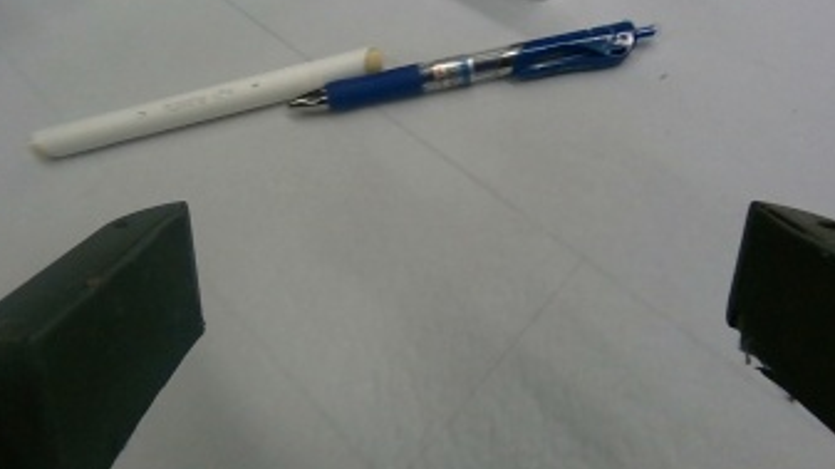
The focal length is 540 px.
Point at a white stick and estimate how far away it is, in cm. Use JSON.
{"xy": [196, 100], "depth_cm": 22.0}
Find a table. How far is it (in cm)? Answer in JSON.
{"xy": [583, 301], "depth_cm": 17.0}
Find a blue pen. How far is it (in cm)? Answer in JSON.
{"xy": [472, 73], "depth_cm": 21.1}
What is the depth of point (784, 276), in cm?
8.0
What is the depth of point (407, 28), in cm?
23.6
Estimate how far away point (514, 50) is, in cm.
21.0
